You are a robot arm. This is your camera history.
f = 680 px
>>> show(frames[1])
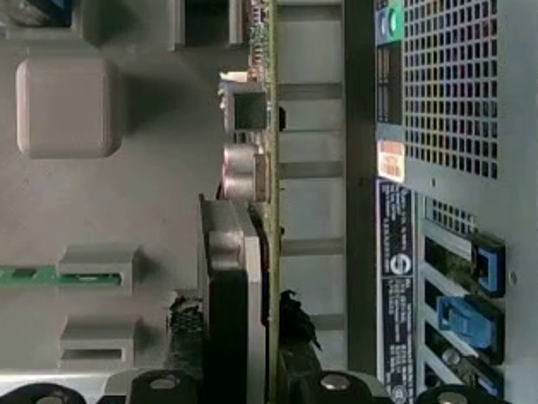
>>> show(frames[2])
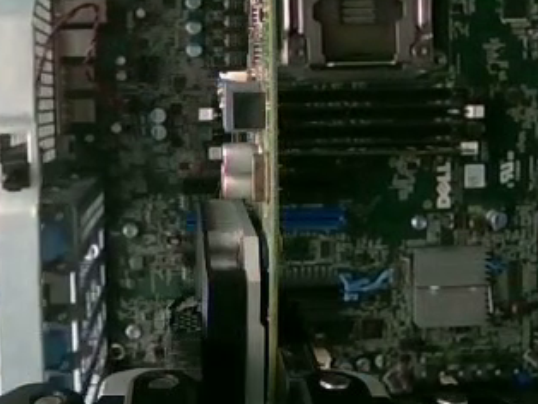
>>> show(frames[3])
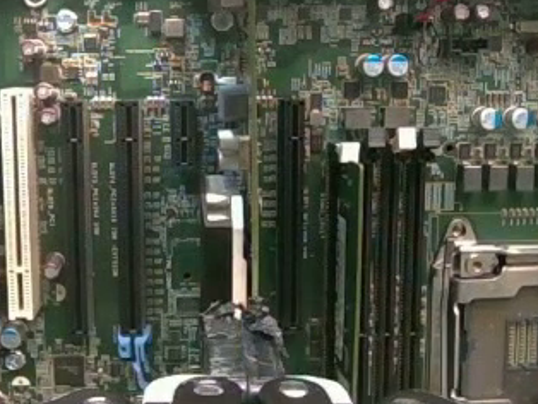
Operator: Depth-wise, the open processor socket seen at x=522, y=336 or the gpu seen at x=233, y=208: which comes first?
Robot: the gpu
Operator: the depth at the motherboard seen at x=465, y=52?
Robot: 10.1in
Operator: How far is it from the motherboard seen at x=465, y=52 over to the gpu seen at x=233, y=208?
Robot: 4.7in
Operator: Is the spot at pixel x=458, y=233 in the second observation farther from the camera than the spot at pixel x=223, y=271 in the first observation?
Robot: yes
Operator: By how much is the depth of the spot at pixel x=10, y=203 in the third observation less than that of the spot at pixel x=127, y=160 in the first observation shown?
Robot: 3.6in
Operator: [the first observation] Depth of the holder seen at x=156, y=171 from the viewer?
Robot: 13.1in
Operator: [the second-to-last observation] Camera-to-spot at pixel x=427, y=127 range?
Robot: 15.3in
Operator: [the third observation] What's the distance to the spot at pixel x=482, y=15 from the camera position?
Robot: 9.8in
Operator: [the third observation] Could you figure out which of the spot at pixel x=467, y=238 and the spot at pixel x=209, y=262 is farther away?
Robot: the spot at pixel x=467, y=238
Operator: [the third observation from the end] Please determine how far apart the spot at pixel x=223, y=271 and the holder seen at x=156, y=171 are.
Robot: 7.9in
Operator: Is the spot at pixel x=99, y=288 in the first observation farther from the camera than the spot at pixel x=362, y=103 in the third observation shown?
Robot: yes
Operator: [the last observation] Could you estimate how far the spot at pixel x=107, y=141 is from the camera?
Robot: 9.9in
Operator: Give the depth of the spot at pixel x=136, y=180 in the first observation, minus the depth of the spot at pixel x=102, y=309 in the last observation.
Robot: 2.7in
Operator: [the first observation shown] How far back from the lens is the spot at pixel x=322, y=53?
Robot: 13.3in
